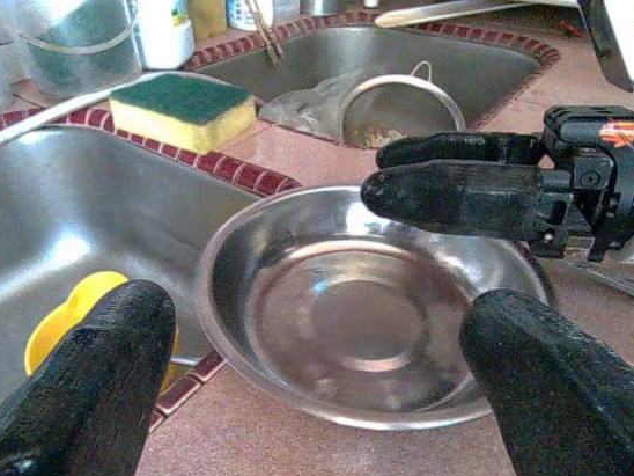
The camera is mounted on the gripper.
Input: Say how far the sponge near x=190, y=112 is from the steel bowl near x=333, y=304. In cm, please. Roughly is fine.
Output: 20 centimeters
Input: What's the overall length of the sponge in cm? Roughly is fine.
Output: 11 centimeters
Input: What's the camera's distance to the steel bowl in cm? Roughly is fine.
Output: 22 centimeters
